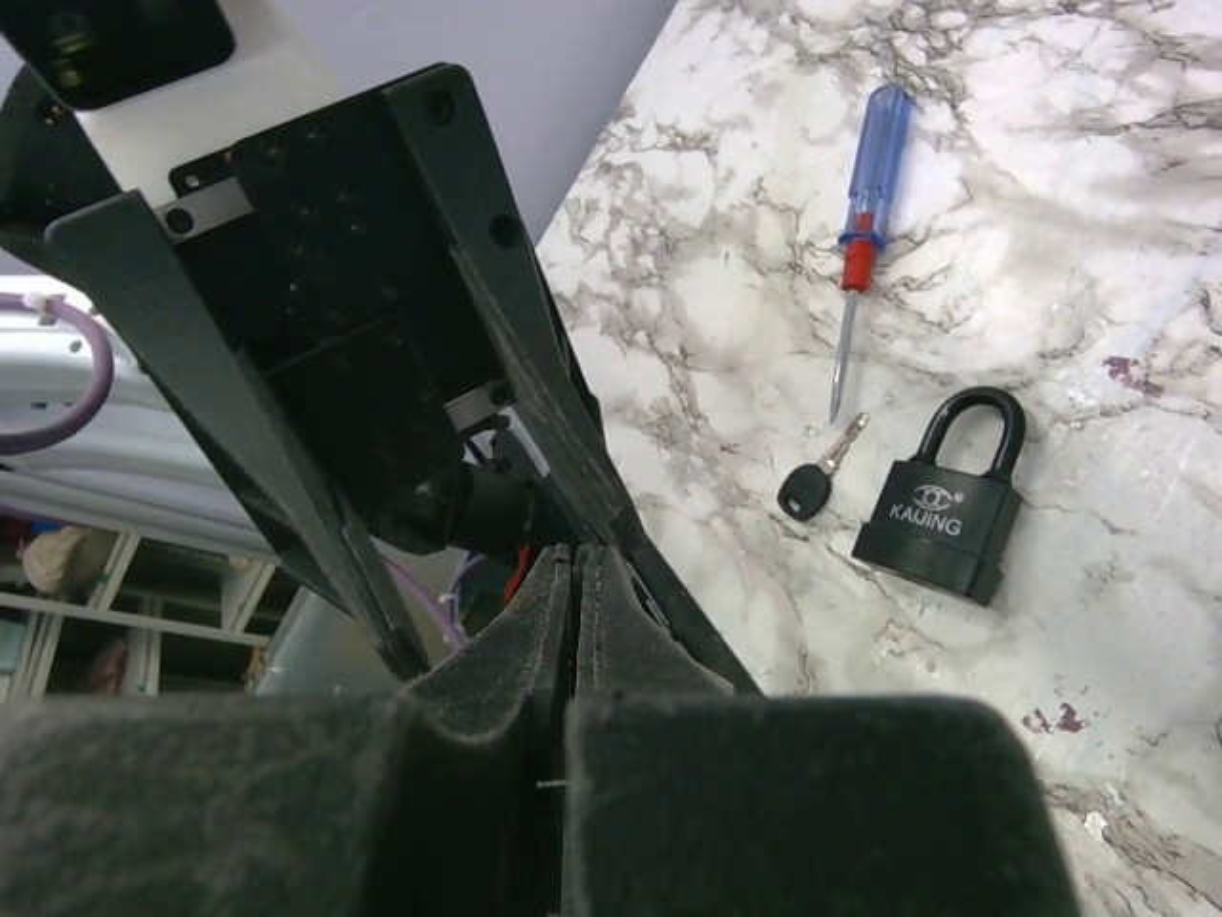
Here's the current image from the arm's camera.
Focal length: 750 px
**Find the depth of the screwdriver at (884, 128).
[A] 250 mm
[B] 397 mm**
B

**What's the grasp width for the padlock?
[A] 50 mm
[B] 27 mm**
A

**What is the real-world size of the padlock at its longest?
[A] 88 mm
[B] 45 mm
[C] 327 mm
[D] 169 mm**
A

